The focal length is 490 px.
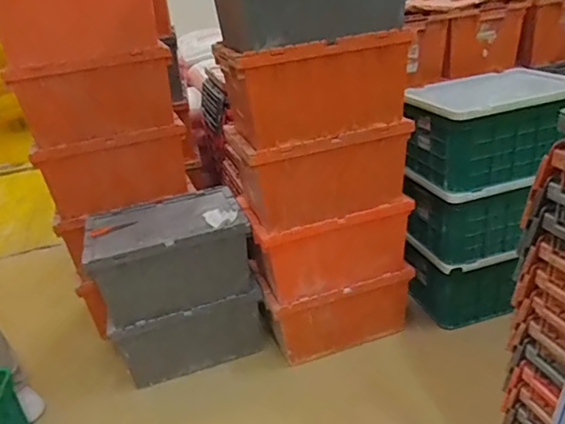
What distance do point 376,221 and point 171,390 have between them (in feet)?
3.53

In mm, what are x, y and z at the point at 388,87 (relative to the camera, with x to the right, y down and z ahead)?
(389, -456, 1803)

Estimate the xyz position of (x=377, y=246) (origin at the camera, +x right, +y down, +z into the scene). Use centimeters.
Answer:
(39.1, 14.3, 202.2)

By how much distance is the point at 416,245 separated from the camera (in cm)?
225.4

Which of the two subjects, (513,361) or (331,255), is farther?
(331,255)

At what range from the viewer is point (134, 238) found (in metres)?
1.90

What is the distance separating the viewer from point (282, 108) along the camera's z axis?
165.5 centimetres

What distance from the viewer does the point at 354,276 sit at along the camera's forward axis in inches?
79.96

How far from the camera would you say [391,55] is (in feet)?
5.56

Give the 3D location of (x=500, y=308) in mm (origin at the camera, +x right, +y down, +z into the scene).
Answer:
(1022, 453, 2310)

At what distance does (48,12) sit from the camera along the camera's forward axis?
178.9 centimetres

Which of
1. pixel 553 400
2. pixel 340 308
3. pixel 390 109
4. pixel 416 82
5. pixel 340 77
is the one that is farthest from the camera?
pixel 416 82

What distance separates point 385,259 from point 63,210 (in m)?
1.41

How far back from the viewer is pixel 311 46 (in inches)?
59.93

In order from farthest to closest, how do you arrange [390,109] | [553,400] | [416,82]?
[416,82] → [390,109] → [553,400]

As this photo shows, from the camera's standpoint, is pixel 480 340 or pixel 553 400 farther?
pixel 480 340

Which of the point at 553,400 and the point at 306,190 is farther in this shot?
the point at 306,190

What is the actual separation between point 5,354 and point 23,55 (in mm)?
1205

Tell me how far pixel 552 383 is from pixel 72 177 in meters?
1.86

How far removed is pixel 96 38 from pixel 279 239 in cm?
102.8

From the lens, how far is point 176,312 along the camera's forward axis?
6.477 ft

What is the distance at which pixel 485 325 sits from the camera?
2.17 metres

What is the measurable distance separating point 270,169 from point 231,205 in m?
0.48
